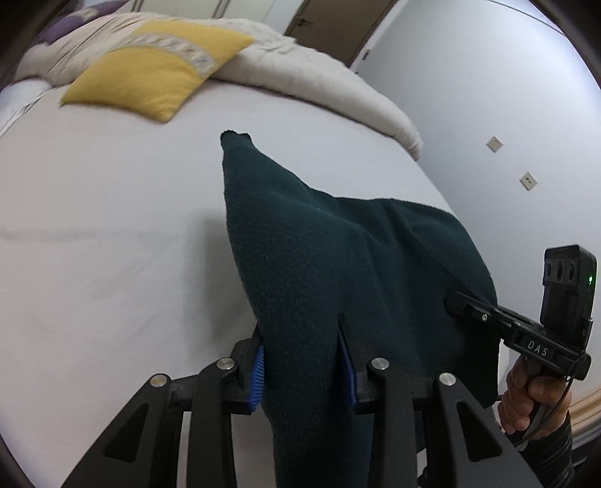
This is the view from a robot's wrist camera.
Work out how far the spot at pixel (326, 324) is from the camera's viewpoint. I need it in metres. It's roughly 0.101 metres from the lens.
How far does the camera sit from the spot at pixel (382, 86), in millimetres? Its depth is about 1542 millimetres.
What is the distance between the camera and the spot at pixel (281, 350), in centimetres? About 9.3 centimetres from the camera.
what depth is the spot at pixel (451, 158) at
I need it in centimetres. Its depth is about 118.3 centimetres.
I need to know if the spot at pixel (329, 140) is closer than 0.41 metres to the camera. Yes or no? No
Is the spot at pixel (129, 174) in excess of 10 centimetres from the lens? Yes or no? Yes
